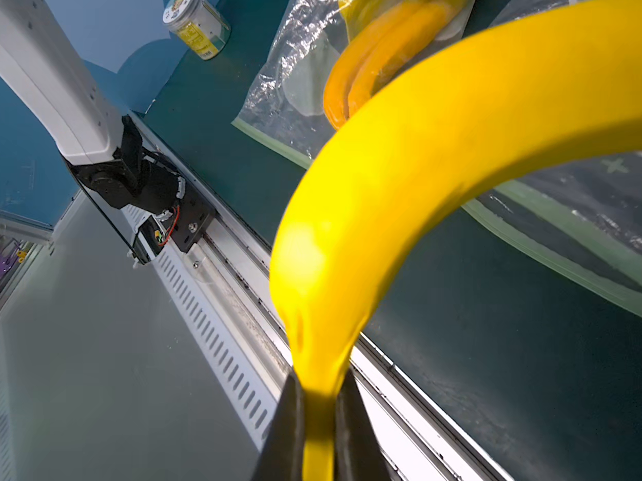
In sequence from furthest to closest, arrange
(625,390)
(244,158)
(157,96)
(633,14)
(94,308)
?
1. (157,96)
2. (94,308)
3. (244,158)
4. (625,390)
5. (633,14)

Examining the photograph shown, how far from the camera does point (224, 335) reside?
39.7cm

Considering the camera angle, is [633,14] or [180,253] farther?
[180,253]

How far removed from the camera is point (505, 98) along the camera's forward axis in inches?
2.43

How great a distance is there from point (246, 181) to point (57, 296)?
0.438 m

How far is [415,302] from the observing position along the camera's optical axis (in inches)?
12.01

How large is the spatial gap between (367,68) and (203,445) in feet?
1.324

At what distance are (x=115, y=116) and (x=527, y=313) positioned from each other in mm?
448

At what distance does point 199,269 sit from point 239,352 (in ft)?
0.400

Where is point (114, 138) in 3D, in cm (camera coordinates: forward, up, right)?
(37.5, 10.9, -23.4)

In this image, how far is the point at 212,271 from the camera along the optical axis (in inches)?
17.01

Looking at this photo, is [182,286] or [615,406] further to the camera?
[182,286]

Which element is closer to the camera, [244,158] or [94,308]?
[244,158]

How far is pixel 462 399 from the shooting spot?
270 mm

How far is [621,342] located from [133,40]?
806 mm

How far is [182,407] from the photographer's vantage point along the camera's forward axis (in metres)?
0.398

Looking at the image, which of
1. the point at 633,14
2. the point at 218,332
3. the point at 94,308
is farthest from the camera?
the point at 94,308

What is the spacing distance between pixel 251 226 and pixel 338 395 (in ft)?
1.166

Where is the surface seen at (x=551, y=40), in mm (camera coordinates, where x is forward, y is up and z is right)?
(58, 33, 40)

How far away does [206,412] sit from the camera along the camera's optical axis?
38.0 cm

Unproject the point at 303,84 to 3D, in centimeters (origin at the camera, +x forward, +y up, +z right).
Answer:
(42.4, 18.7, -2.3)

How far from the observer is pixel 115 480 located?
41.7 centimetres

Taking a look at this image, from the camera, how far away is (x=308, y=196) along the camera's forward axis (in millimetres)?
81
